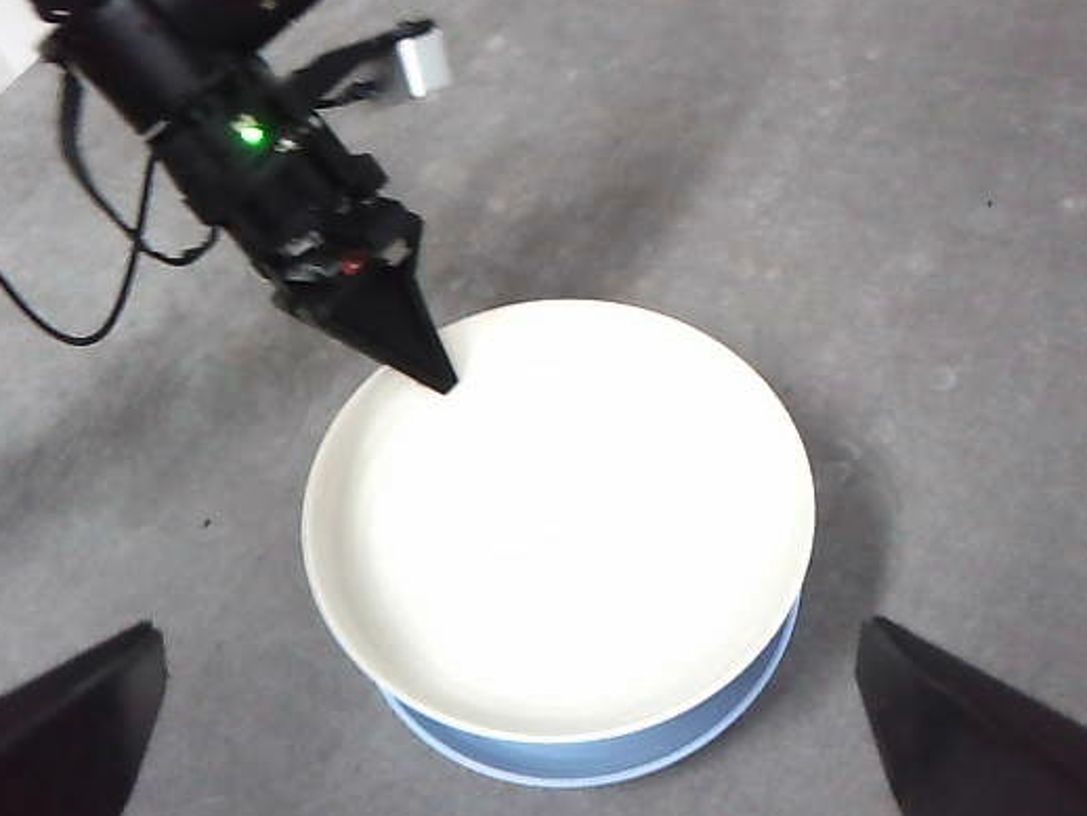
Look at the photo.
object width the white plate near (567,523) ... 194 mm
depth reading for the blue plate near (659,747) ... 356 mm
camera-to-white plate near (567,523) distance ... 393 mm
